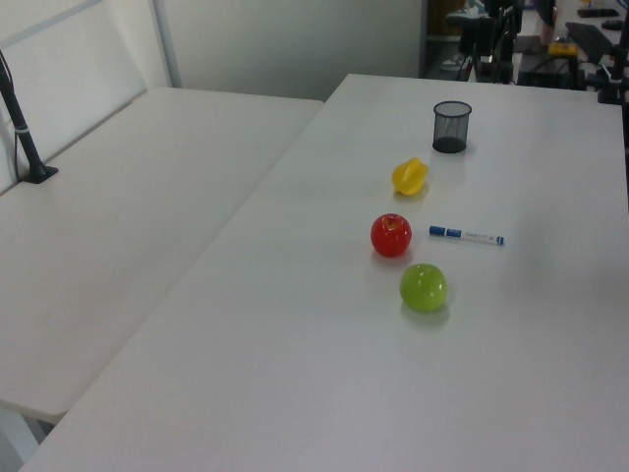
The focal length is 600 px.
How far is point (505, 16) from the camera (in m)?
1.023
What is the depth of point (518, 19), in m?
1.081
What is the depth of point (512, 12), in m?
1.045
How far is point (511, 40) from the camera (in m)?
1.093
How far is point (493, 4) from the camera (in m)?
0.998
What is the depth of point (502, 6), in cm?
99.4
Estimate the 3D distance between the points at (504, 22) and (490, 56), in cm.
5.9
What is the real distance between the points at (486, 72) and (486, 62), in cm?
1.7
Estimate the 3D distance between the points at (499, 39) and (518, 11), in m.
0.098
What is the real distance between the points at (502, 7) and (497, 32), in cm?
4.3
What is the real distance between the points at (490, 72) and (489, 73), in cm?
0.3
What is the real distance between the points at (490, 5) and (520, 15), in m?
0.107
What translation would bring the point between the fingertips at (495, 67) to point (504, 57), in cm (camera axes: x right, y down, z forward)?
2.4, -2.6, 2.6
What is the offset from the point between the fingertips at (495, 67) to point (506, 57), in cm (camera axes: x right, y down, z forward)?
2.7, -2.5, 2.4
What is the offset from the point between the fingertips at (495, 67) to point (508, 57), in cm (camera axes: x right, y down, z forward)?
3.0, -2.4, 2.2
